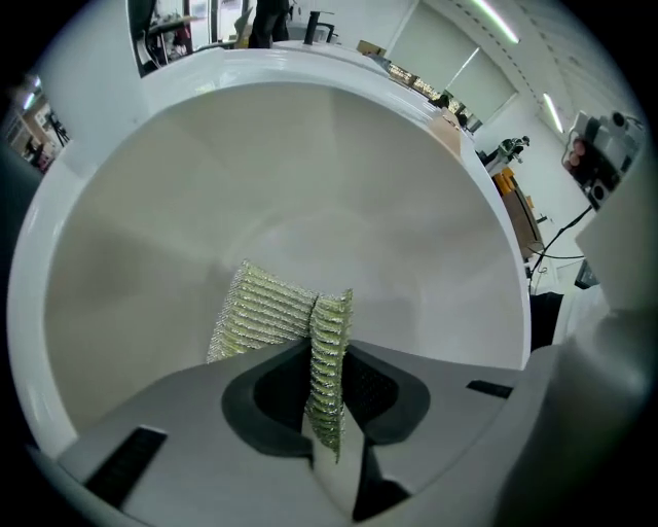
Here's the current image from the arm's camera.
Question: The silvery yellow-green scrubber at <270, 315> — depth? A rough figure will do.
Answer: 4 inches

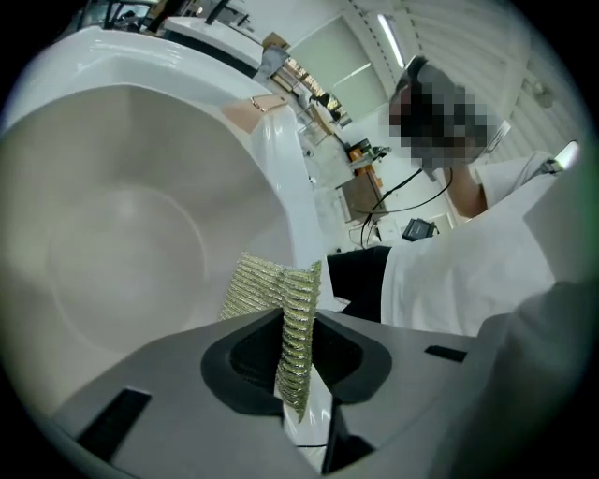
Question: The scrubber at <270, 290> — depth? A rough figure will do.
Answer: 4 inches

